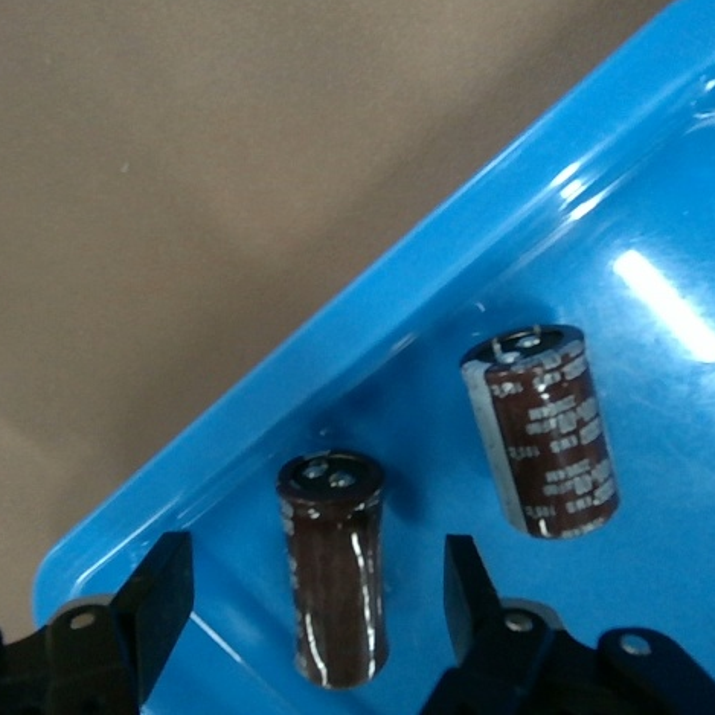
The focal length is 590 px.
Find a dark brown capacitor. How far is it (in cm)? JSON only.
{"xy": [330, 490], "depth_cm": 15.2}
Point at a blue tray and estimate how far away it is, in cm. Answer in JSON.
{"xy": [656, 218], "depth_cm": 14.1}
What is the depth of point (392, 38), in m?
0.140
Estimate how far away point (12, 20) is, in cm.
15.1
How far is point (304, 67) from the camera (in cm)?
14.4
